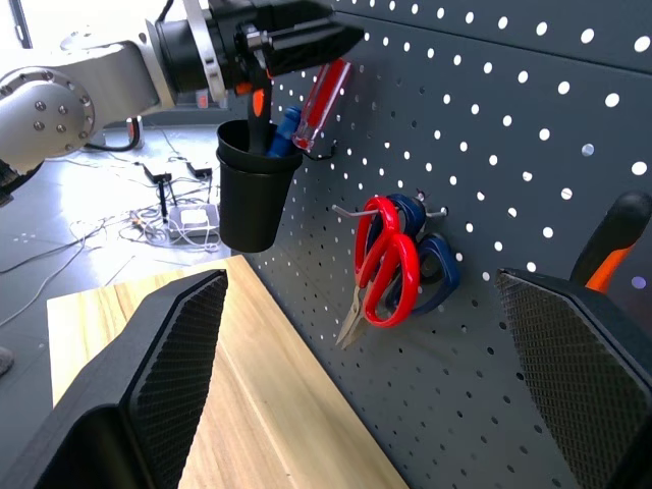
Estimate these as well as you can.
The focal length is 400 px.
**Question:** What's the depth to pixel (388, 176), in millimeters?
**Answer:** around 316 mm

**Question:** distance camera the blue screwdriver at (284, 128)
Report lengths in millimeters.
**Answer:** around 350 mm

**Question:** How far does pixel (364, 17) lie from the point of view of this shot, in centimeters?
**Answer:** around 30.2 cm

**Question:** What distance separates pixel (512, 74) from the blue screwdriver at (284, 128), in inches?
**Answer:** around 7.6 in

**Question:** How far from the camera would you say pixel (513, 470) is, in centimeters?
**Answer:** around 27.7 cm

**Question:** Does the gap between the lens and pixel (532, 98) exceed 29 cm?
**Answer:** no

